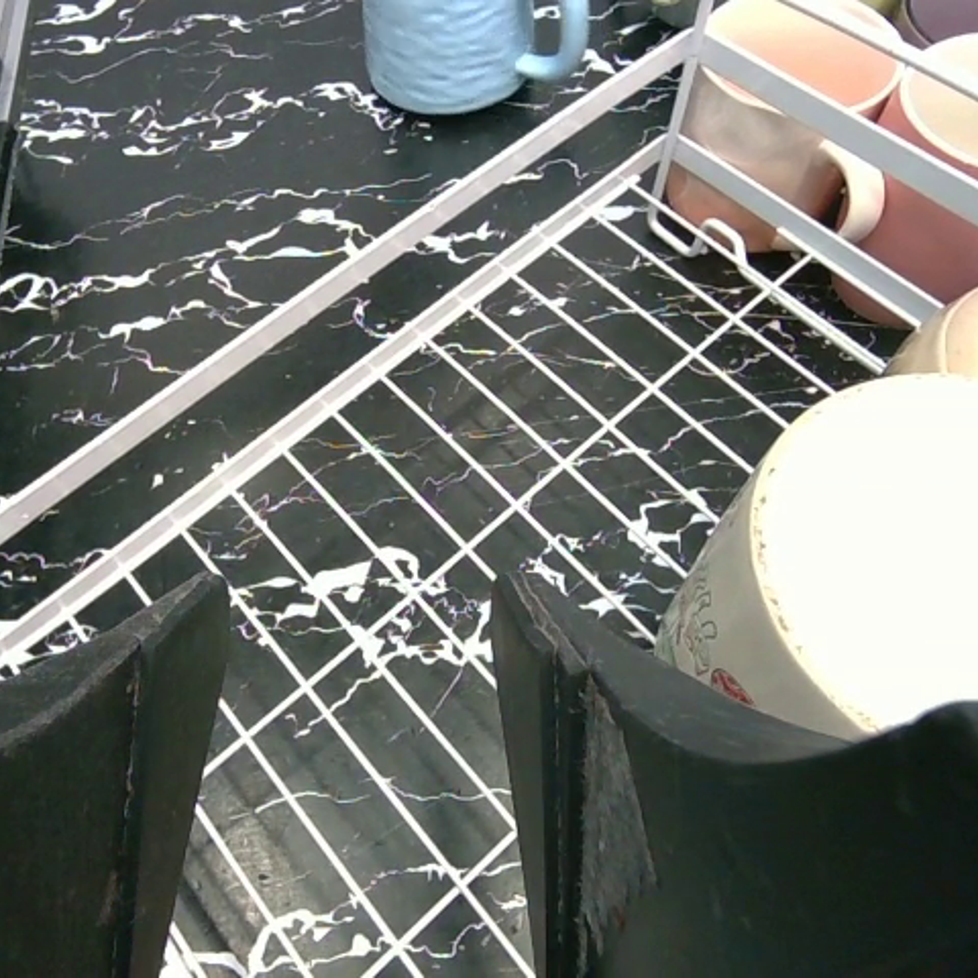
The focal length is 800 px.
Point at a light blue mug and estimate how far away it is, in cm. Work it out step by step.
Location: (441, 56)
Edge pixels: (367, 57), (581, 57)
Apparent size = 581 - 367 = 214 px
Actual size ≈ 12.5 cm
Depth = focal length × actual size / apparent size = 800 × 12.5 / 214 = 46.7 cm
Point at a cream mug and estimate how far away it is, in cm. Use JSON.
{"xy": [732, 123], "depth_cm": 34.9}
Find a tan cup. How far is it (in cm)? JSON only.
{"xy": [866, 589], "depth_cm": 17.2}
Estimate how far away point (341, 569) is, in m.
0.354
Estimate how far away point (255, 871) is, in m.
0.302
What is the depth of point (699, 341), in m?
0.391
